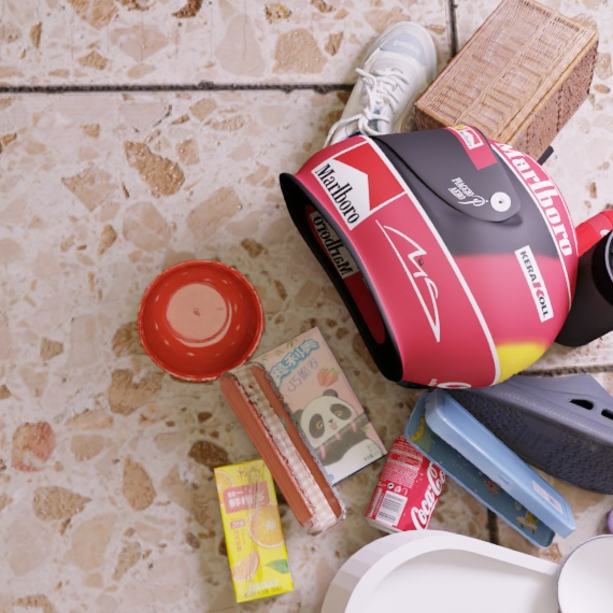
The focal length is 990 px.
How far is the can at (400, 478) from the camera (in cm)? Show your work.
Endpoints: (416, 446), (383, 532)
True size ≈ 9.3 cm
Apparent size = √((416 − 383)² + (532 − 446)²) = 92 px
Depth = focal length × true size / apparent size = 990 × 9.3 / 92 = 100.1 cm
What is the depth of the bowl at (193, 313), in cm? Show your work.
Endpoints: (137, 321), (265, 321)
True size ≈ 13.1 cm
Apparent size = 265 − 137 = 128 px
Depth = focal length × true size / apparent size = 990 × 13.1 / 128 = 101.3 cm
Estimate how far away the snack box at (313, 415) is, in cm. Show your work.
Endpoints: (284, 343), (357, 471)
True size ≈ 15.3 cm
Apparent size = √((357 − 284)² + (471 − 343)²) = 147 px
Depth = focal length × true size / apparent size = 990 × 15.3 / 147 = 103.0 cm
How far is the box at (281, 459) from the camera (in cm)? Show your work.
Endpoints: (236, 367), (328, 527)
True size ≈ 18.3 cm
Apparent size = √((328 − 236)² + (527 − 367)²) = 185 px
Depth = focal length × true size / apparent size = 990 × 18.3 / 185 = 97.9 cm
